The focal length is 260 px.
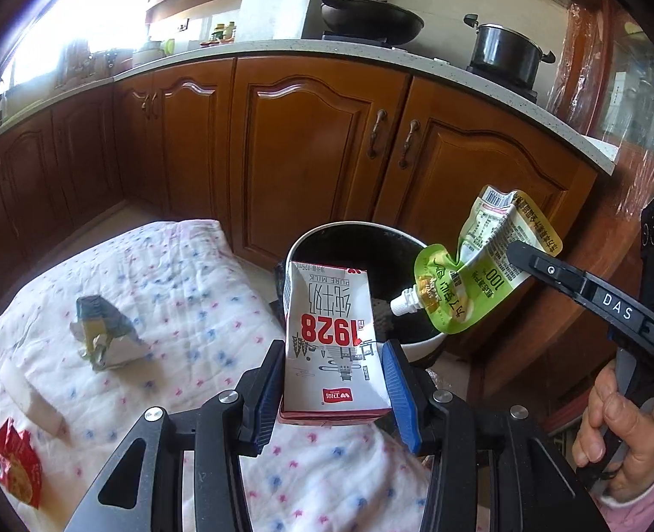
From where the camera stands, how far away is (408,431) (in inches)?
2.63

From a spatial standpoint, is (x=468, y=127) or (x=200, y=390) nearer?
(x=200, y=390)

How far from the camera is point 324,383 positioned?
0.099m

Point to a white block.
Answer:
[31, 395]

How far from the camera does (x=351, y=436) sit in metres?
0.182

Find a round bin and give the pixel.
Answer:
(358, 239)

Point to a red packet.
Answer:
(16, 466)

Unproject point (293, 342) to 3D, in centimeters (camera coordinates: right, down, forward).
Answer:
(-1.4, 3.2, 10.8)

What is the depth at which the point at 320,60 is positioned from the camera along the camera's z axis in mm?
442

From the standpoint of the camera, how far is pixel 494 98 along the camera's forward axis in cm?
34.8

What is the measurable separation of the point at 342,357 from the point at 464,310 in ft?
0.366

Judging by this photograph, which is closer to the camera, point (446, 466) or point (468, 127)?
point (446, 466)

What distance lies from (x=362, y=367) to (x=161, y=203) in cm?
117.9

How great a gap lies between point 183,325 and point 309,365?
19.0 centimetres

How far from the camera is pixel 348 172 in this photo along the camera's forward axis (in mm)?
573

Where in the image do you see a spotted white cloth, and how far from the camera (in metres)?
[183, 295], 0.263 metres

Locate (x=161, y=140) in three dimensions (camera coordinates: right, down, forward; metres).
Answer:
(-0.614, -0.475, 0.777)

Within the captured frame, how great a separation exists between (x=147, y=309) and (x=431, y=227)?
1.840 feet

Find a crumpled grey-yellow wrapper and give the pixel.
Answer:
(103, 333)

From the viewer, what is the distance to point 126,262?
0.282 meters

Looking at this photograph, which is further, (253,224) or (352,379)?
(253,224)

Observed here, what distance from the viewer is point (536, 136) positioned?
35.9cm
